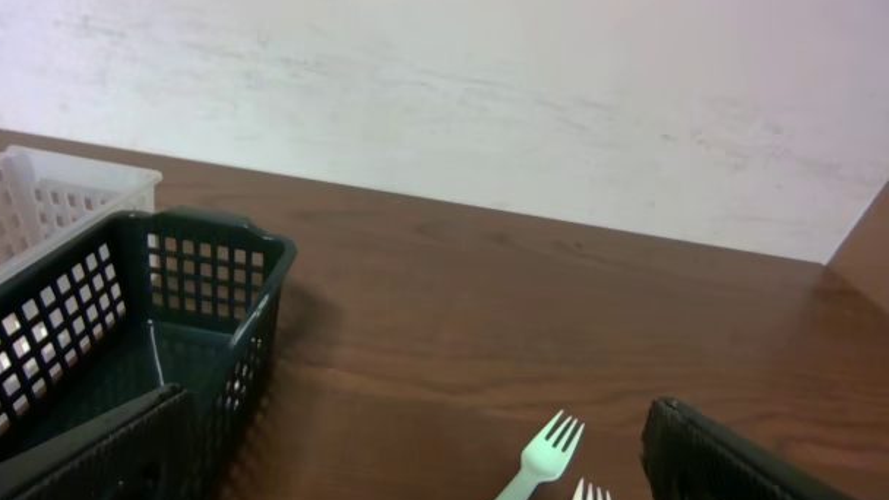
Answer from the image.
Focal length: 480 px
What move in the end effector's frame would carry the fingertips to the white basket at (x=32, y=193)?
11.7 in left / 1.4 in down / 10.8 in forward.
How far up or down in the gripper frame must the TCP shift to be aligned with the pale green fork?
6.4 in down.
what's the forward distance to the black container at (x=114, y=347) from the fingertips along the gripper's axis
7.4 in.
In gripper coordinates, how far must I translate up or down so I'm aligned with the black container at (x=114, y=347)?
4.5 in down.
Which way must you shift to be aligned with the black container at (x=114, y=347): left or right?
Left.
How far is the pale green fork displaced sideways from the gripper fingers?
3.4 in right.
